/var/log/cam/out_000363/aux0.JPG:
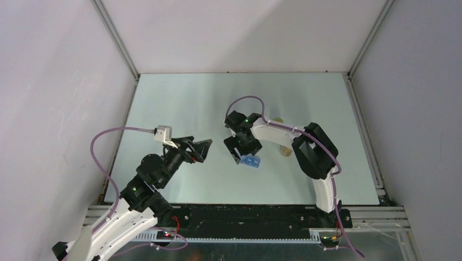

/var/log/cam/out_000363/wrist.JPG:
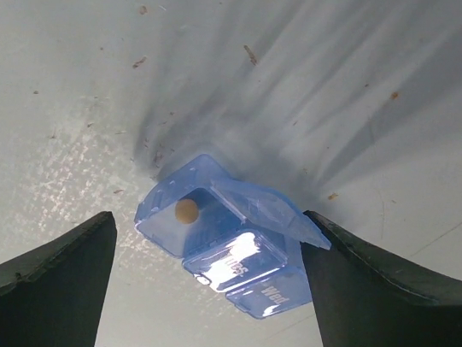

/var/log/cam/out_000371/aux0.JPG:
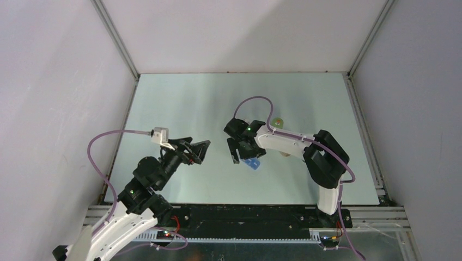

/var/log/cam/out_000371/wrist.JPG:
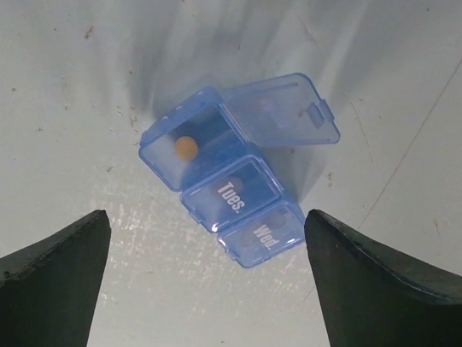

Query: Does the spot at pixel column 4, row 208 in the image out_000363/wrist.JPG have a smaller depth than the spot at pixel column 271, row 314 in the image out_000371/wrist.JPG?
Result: yep
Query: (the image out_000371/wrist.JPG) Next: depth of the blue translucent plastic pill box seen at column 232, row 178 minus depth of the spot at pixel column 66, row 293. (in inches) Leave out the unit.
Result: 2.0
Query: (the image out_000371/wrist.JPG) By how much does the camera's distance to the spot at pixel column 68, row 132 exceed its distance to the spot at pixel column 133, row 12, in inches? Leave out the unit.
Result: 0.9
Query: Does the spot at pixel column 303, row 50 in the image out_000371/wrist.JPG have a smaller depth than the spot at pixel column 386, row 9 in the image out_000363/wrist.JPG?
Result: nope
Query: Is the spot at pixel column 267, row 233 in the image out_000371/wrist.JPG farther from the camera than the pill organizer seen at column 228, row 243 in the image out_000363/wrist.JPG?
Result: yep
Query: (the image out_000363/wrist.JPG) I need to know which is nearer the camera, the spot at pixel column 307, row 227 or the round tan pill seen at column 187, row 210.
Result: spot at pixel column 307, row 227
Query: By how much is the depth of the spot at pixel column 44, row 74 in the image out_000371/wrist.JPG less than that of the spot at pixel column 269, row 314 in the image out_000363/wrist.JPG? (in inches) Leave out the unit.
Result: 1.0
